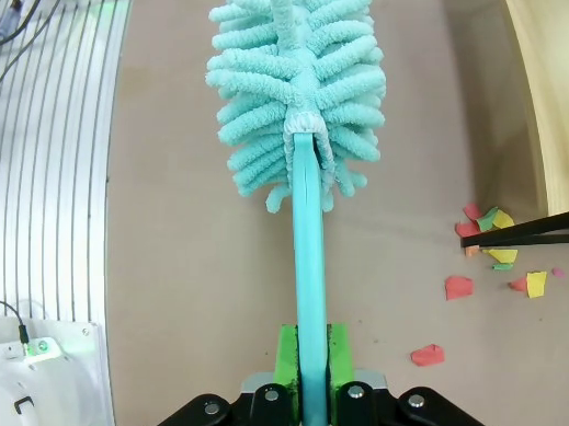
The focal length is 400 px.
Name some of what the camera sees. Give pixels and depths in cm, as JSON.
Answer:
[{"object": "flat teal handle", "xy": [310, 290], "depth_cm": 12.4}]

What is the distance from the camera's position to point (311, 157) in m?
0.127

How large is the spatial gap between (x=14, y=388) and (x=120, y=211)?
272 millimetres

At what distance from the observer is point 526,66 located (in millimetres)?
264

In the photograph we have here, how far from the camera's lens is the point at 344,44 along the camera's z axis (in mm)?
134

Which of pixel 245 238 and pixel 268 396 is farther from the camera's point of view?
pixel 245 238

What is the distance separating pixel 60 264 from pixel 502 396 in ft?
2.125

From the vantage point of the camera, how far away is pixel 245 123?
13.6cm

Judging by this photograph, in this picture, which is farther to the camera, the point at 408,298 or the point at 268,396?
the point at 408,298

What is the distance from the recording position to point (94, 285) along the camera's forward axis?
0.547 metres

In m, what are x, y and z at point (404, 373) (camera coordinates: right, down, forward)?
(0.129, 0.172, 0.389)

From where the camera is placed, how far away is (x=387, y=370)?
1.279 ft

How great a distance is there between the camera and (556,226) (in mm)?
233

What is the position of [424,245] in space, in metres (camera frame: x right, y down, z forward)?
(0.151, 0.034, 0.407)

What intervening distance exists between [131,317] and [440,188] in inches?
14.54

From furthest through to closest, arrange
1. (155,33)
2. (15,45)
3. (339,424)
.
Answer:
(15,45), (155,33), (339,424)

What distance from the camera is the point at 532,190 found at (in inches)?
16.24

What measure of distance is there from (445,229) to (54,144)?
60.3cm
